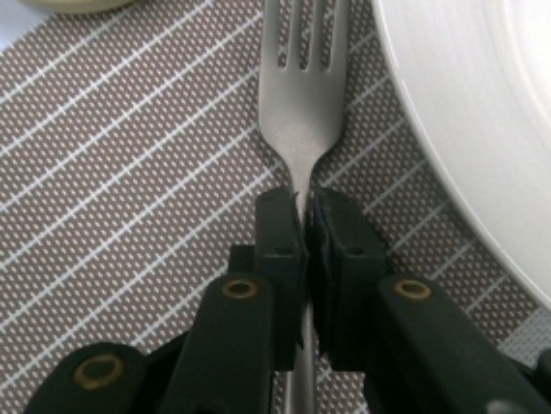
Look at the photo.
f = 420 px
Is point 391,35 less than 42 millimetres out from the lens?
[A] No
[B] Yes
[A] No
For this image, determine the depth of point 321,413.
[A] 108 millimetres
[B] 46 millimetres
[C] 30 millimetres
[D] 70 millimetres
[A] 108 millimetres
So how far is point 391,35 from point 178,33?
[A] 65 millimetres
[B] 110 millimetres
[A] 65 millimetres
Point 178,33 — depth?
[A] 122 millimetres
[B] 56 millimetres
[A] 122 millimetres
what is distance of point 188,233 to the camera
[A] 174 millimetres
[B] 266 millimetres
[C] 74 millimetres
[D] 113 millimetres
[D] 113 millimetres
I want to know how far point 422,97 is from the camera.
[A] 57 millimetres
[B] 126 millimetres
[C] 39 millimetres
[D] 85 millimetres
[D] 85 millimetres
